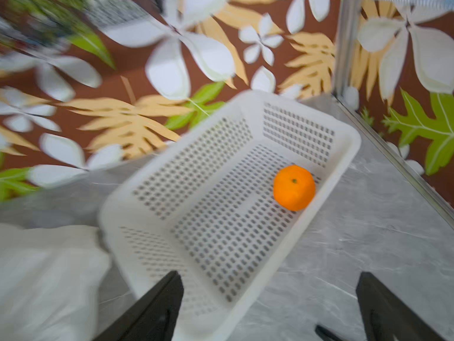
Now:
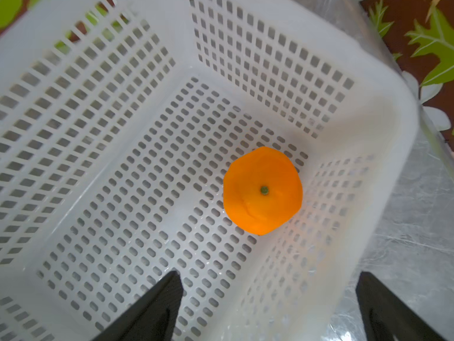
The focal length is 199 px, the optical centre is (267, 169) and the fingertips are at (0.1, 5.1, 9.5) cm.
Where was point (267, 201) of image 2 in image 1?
[296, 185]
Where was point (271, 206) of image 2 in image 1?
[298, 188]
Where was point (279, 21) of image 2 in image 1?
[300, 112]
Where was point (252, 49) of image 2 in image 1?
[290, 126]
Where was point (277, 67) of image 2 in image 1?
[301, 132]
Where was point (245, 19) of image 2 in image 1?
[287, 114]
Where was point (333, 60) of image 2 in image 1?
[324, 124]
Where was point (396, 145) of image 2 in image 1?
[352, 151]
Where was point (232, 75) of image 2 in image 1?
[279, 140]
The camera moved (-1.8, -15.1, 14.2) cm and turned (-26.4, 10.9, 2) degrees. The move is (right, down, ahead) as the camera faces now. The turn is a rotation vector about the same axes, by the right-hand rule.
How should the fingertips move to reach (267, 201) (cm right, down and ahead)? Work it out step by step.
Match in image 1: (296, 185)
Lens distortion: small
Corrected for the turn = (296, 185) rotated by (26.4, -10.9, -2) degrees = (257, 89)
Shift in y = 89 − 201 = -112 px
Pixels from centre = 89 − 169 = -80 px
Depth = (focal length × move down − pixels from centre × move ahead) / shift = (199 × (-15.1) − (-80) × 14.2) / (-112) = (-3004.9 − (-1136)) / (-112) = -1868.9 / (-112) = 16.7 cm
Right of the camera ≈ -0.1 cm
Down from the camera ≈ 2.5 cm
Offset = (right, down, depth) − fingertips = (-0.1, 2.5, 16.7) − (0.1, 5.1, 9.5) = (-0.2, -2.6, 7.2) cm
Would closing now pinch that exact spot? no
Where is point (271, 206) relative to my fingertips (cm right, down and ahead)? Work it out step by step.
Match in image 1: (298, 188)
Lens distortion: small
Corrected for the turn = (298, 188) rotated by (26.4, -10.9, -2) degrees = (259, 92)
Shift in y = 92 − 206 = -114 px
Pixels from centre = 92 − 169 = -77 px
Depth = (focal length × move down − pixels from centre × move ahead) / shift = (199 × (-15.1) − (-77) × 14.2) / (-114) = (-3004.9 − (-1093.4)) / (-114) = -1911.5 / (-114) = 16.8 cm
Right of the camera ≈ 0.3 cm
Down from the camera ≈ 2.9 cm
Offset = (right, down, depth) − fingertips = (0.3, 2.9, 16.8) − (0.1, 5.1, 9.5) = (0.2, -2.2, 7.3) cm
Would closing now pinch that exact spot? no
